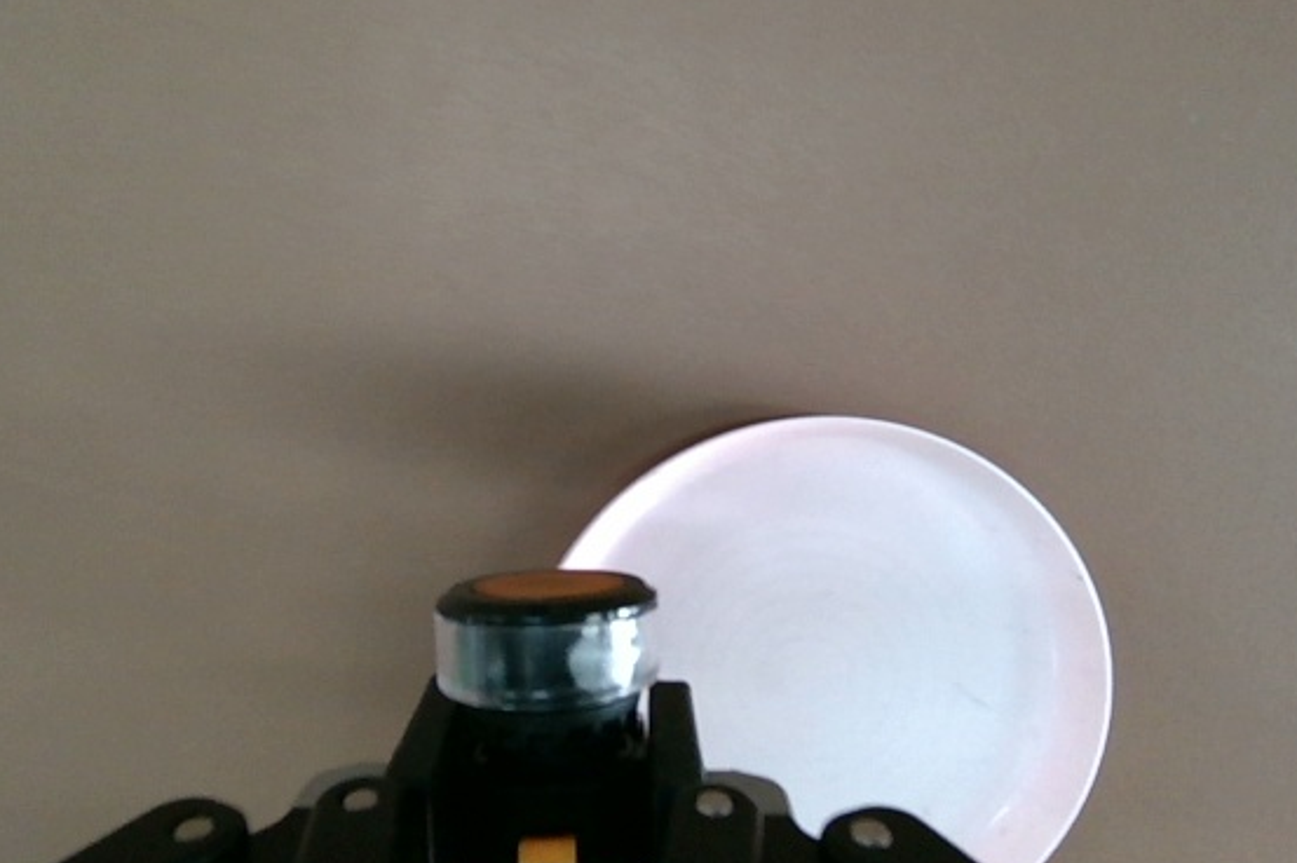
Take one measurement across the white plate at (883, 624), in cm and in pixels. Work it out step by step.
Real size ≈ 17.1 cm
Edge pixels: (639, 479), (1093, 771)
Apparent size = √((1093 - 639)² + (771 - 479)²) = 540 px
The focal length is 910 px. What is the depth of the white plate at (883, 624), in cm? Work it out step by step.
Depth = focal length × real size / apparent size = 910 × 17.1 / 540 = 28.8 cm
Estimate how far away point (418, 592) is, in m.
0.30
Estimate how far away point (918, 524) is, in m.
0.28
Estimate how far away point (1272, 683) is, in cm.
30.3
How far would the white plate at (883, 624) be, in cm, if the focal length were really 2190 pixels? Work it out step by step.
Depth = focal length × real size / apparent size = 2190 × 17.1 / 540 = 69.3 cm
